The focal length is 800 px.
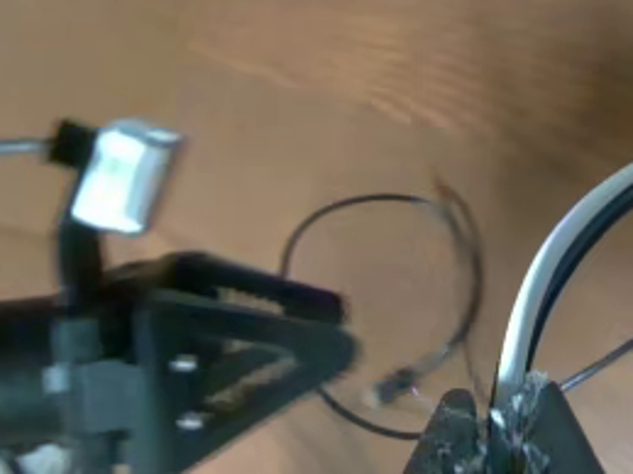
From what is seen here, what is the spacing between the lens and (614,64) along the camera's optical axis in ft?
1.554

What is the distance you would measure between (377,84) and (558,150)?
0.693ft

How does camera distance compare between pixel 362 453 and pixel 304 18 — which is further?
pixel 304 18

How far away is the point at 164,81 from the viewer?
982 millimetres

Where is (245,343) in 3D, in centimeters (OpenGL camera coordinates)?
(-2.5, -3.9, -31.1)

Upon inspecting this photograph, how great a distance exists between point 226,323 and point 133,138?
0.265ft

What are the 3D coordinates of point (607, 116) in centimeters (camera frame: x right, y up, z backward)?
(18.1, 7.5, -46.9)

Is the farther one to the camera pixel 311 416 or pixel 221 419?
pixel 311 416

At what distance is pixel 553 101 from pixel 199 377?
317mm

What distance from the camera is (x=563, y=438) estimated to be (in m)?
0.079

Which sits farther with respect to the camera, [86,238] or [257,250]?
[257,250]

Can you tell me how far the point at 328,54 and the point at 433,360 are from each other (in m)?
0.323

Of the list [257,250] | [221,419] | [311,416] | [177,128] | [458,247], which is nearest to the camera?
[221,419]

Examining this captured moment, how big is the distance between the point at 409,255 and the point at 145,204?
292mm

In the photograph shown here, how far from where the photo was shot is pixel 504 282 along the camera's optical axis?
0.506 metres

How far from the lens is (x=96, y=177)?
31.8 cm

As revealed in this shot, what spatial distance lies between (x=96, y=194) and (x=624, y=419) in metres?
0.291

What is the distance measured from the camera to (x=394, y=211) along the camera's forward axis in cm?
60.9

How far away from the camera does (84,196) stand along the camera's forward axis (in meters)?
0.318

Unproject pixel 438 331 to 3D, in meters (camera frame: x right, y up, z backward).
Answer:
(0.084, -0.064, -0.545)

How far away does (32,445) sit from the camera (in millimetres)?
324

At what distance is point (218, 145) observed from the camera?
84.8cm

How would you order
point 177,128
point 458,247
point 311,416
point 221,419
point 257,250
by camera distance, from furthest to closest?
point 177,128 > point 257,250 > point 311,416 > point 458,247 > point 221,419
